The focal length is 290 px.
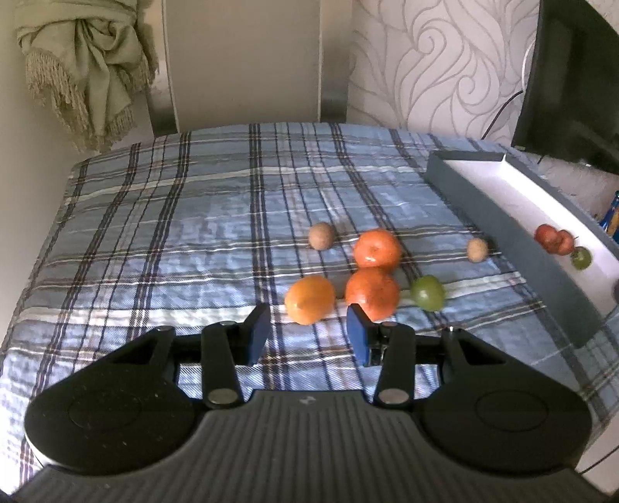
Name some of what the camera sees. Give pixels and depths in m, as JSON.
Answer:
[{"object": "plaid bed", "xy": [154, 231], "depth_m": 0.277}]

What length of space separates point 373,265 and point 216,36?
482 mm

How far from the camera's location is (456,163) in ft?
1.215

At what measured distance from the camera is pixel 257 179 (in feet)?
1.170

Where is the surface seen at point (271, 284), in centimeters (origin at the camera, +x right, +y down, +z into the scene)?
(-3.0, 3.3, 23.1)

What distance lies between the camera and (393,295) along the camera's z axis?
19.3cm

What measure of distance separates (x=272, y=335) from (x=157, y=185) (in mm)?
280

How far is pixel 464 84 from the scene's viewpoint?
1.793 feet

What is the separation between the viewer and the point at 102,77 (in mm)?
318

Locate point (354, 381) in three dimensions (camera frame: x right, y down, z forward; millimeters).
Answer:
(29, 86, 163)

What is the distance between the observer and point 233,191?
335mm

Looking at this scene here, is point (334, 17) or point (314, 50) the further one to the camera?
point (314, 50)

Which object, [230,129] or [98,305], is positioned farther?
[230,129]

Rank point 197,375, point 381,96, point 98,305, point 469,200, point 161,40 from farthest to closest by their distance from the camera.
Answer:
point 381,96 > point 161,40 > point 469,200 > point 98,305 > point 197,375

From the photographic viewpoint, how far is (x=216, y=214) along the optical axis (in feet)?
0.987

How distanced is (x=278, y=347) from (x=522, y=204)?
38.3cm

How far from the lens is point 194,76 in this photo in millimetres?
448

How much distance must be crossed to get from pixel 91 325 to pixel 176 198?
188 mm
